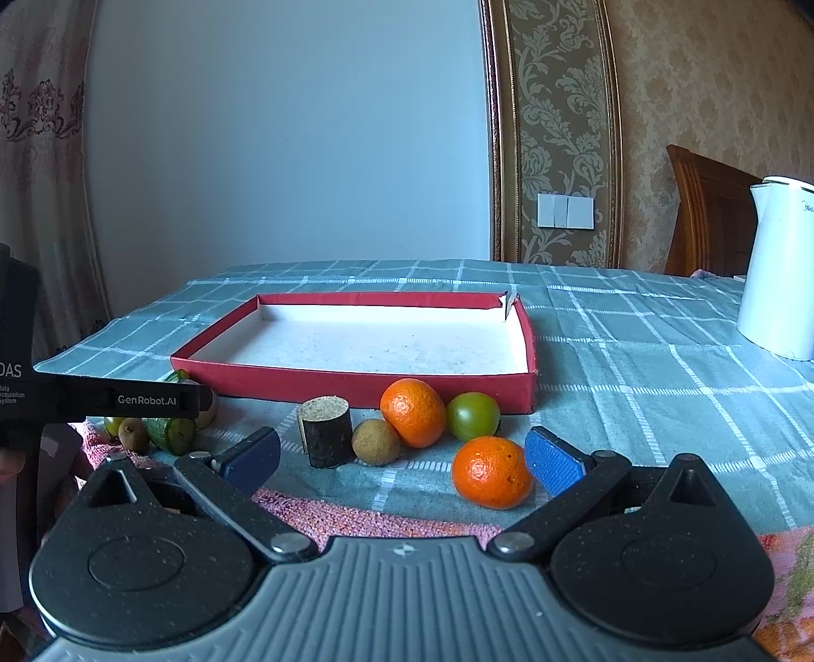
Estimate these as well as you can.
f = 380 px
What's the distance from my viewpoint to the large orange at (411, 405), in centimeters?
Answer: The large orange at (411, 405) sits 23 centimeters from the camera.
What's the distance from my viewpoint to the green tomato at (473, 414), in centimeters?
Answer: The green tomato at (473, 414) sits 23 centimeters from the camera.
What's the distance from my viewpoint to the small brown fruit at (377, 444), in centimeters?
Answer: The small brown fruit at (377, 444) sits 22 centimeters from the camera.
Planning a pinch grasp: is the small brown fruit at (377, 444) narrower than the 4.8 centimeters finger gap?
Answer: yep
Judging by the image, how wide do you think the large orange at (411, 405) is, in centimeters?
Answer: To fit around the large orange at (411, 405), the fingers should spread 4 centimeters.
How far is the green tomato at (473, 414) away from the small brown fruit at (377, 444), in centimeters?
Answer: As the crow flies, the green tomato at (473, 414) to the small brown fruit at (377, 444) is 6 centimeters.
